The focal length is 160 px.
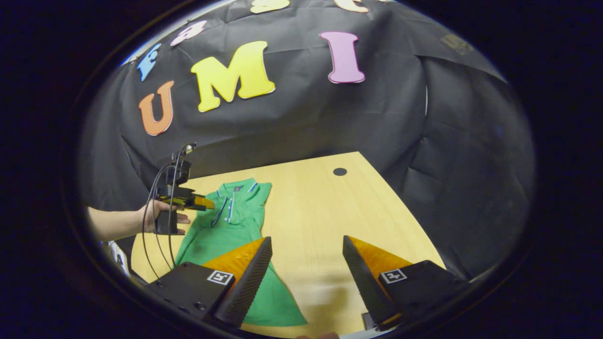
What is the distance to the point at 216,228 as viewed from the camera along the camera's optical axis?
39.0cm

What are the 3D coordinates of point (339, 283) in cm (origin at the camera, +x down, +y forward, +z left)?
(26.3, 22.1, -7.7)

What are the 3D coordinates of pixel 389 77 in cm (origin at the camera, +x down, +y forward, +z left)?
(-45.2, 46.1, -37.6)

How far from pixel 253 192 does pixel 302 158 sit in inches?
11.49

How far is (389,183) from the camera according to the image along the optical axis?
0.775 meters

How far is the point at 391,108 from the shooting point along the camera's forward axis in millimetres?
544

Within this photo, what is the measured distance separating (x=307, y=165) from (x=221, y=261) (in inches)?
22.77

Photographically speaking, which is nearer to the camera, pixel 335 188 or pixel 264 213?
pixel 264 213

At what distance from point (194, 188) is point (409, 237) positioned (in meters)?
0.876

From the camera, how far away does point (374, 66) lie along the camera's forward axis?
0.437 m

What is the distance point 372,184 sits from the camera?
47.5 cm

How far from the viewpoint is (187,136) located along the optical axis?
0.564m

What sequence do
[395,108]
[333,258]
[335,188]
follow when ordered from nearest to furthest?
[333,258], [335,188], [395,108]

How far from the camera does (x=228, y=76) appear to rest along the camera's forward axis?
454 millimetres

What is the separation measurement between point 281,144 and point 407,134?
0.612 metres

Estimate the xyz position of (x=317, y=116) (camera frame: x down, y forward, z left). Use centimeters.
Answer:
(-24.1, 57.9, -6.4)

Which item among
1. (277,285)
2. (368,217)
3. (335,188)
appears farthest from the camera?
(335,188)

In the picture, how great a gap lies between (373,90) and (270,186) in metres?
0.603

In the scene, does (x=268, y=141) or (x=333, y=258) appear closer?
(x=333, y=258)

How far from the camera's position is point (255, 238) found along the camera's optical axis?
13.75 inches

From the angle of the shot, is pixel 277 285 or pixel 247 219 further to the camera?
pixel 247 219

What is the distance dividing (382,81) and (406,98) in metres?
0.152

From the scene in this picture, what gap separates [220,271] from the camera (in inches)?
2.56
